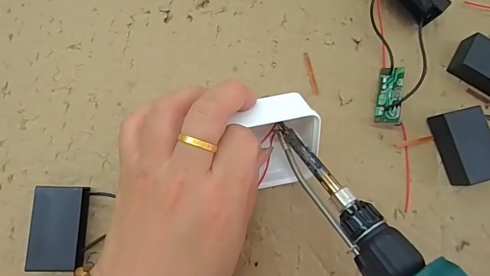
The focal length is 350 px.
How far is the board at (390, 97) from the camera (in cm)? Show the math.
Edges: (395, 67), (390, 124)
Physical span ~ 3.9 cm
Span in pixels = sqrt((395 - 390)**2 + (124 - 67)**2) = 57 px
Depth = focal length * physical span / span in pixels = 350 * 3.9 / 57 = 23.9 cm
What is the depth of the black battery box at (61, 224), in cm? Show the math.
Edges: (61, 186), (53, 272)
Physical span ~ 5.2 cm
Span in pixels = sqrt((61 - 53)**2 + (272 - 186)**2) = 86 px
Depth = focal length * physical span / span in pixels = 350 * 5.2 / 86 = 21.2 cm
